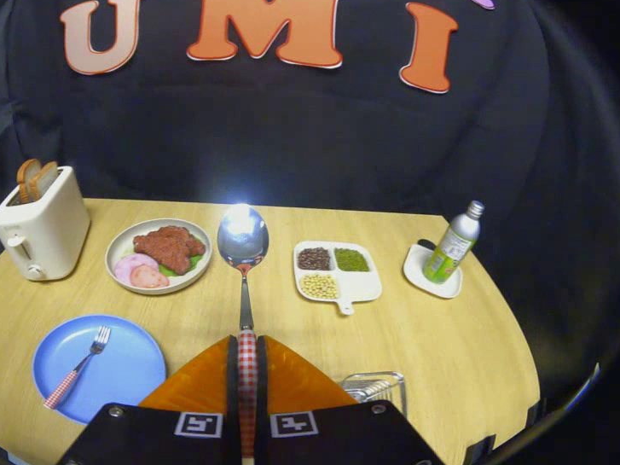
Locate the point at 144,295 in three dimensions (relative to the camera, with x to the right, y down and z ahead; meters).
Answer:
(-0.270, 0.126, 0.397)

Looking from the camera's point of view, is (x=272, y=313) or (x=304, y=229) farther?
(x=304, y=229)

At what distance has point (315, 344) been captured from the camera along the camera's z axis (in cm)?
38.3

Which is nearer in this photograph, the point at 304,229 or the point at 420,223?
the point at 304,229

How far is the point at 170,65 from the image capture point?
1.492ft

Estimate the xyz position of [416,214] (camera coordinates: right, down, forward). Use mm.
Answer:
(303, -54, 747)

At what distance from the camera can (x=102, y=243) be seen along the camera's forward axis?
0.47 meters

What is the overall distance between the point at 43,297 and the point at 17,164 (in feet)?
1.90

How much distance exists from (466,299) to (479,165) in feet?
1.44

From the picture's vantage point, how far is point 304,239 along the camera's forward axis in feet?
1.96

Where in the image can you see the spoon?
(243, 247)

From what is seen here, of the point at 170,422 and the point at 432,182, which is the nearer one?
the point at 170,422

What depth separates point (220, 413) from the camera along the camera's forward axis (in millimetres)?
69

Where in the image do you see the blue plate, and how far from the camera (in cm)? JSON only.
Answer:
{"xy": [130, 371], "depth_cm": 27.0}

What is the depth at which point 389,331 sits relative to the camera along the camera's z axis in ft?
1.37

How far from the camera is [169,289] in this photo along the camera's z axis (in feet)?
1.27

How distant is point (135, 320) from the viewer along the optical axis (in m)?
0.35

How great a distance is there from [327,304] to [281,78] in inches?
20.39

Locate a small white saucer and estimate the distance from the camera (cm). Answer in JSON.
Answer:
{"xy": [443, 290], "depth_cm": 49.7}

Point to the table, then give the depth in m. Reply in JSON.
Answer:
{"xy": [445, 351], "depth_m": 0.387}

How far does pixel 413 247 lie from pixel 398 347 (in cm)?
27.3
